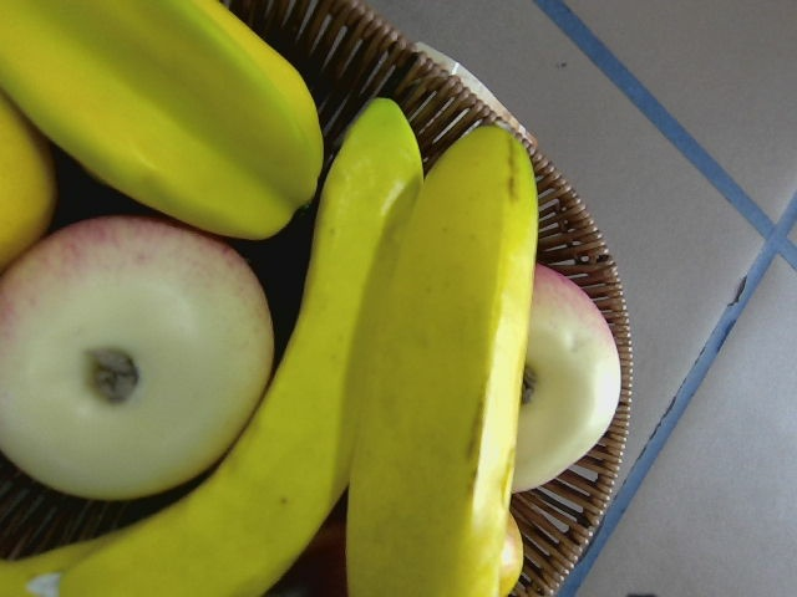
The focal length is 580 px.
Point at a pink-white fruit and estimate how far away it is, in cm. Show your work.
Pixel: (137, 332)
Endpoints: (136, 217), (136, 496)
Size in the image = 496 - 217 = 279 px
True size ≈ 7.4 cm
Depth = focal length * true size / size in the image = 580 * 7.4 / 279 = 15.4 cm
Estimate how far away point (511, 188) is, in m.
0.15
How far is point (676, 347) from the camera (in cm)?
29.6
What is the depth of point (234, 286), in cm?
15.9
